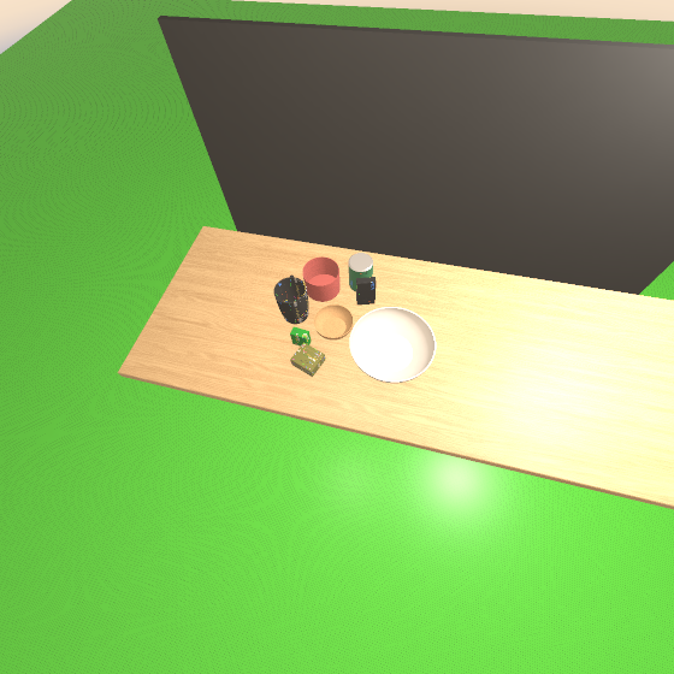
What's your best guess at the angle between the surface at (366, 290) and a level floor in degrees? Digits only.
90
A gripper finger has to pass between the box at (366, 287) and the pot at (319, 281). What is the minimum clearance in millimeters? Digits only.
61
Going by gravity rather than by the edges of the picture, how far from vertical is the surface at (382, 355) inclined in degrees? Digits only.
90
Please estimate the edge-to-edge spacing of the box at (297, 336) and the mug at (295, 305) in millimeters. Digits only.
38
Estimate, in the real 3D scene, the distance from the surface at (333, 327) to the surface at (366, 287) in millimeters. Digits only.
156
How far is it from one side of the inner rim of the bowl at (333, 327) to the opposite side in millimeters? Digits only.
113
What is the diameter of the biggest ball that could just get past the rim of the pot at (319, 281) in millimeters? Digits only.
110
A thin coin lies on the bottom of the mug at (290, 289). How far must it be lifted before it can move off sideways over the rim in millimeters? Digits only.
119
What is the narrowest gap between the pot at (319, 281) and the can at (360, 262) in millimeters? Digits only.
28
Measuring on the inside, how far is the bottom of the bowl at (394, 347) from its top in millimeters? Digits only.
57
